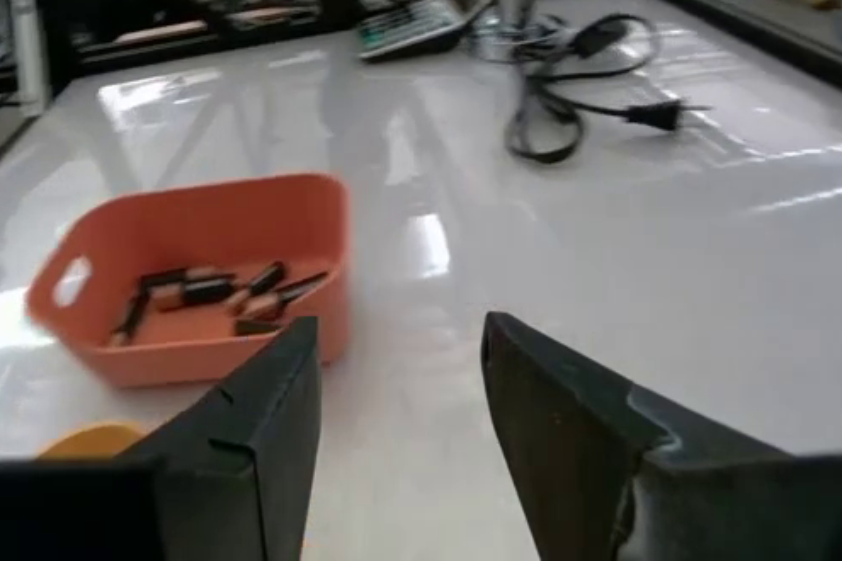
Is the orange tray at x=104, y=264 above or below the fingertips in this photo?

Above

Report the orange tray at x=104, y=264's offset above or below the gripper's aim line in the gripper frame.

Down: 5.9cm

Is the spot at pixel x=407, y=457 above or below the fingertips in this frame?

Below

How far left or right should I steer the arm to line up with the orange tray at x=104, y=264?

Left: 15.2cm

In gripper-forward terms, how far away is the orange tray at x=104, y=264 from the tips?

Approximately 19.4cm

